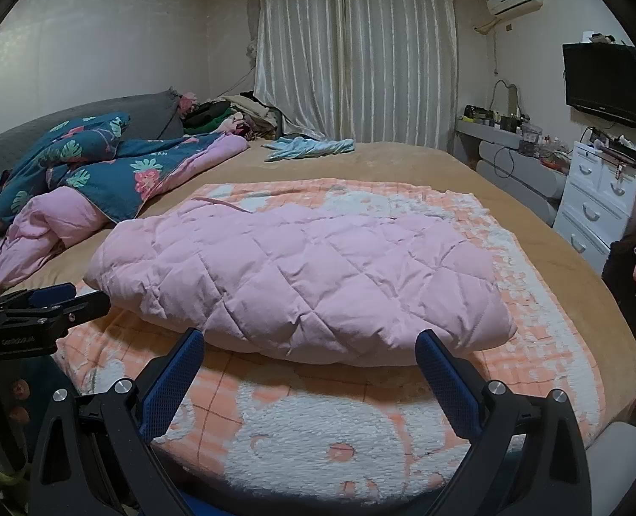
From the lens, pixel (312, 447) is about 210 millimeters away.
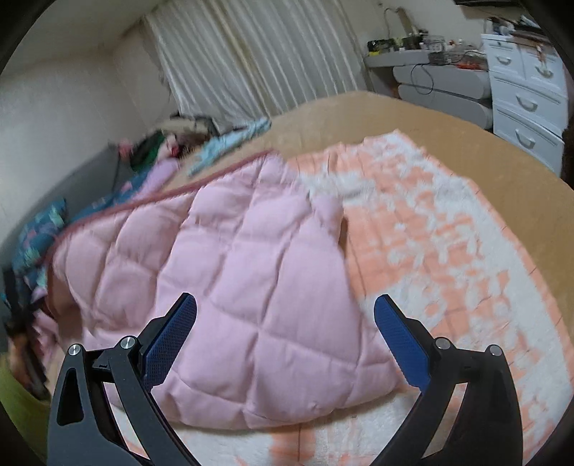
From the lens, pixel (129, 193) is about 1014 millimeters away.
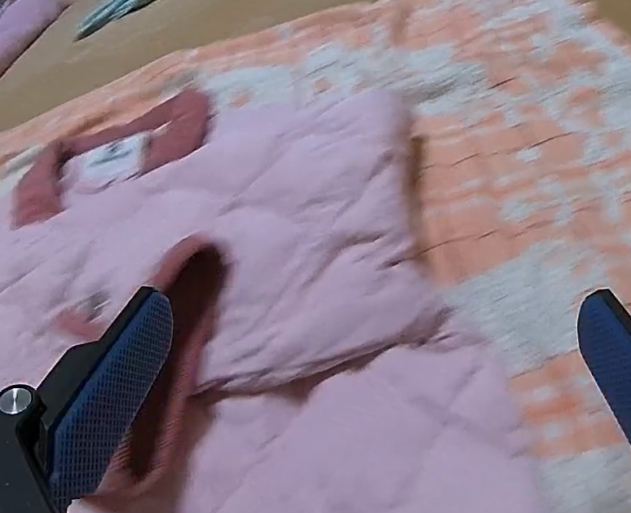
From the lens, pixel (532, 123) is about 326 millimeters away.
